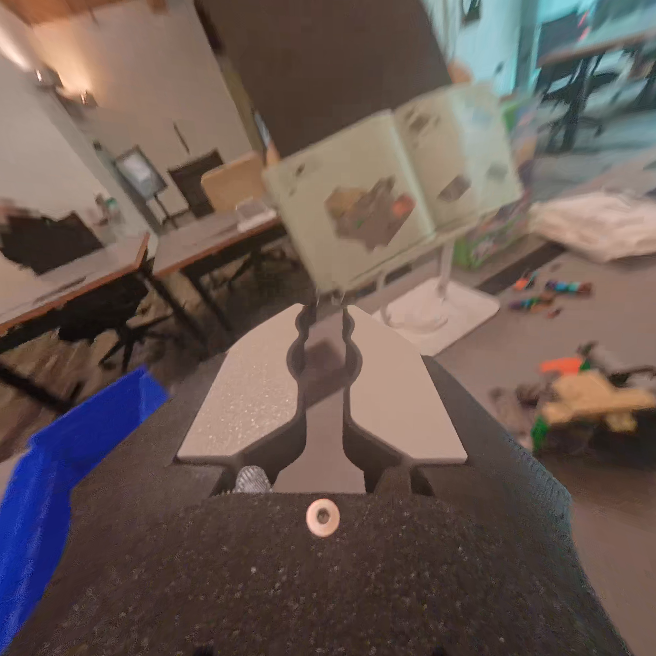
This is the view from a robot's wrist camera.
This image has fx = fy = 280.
Guess how far the spot at (380, 253) is from the lens.
Approx. 0.38 m.
Along the viewing direction, how far away is the spot at (123, 115)?
Approx. 4.76 m.
From the camera's point of view, which is nearer: the spot at (486, 227) or the spot at (188, 353)?
The spot at (486, 227).
What's the 3D distance the spot at (543, 15) to the spot at (123, 115)?
Approx. 6.93 m.
How far is the spot at (618, 488) from where the picture was taken?
Approx. 0.28 m.
